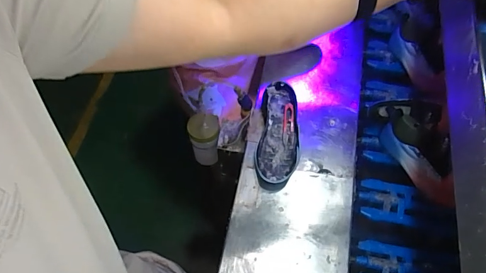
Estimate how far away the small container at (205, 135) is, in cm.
90.2
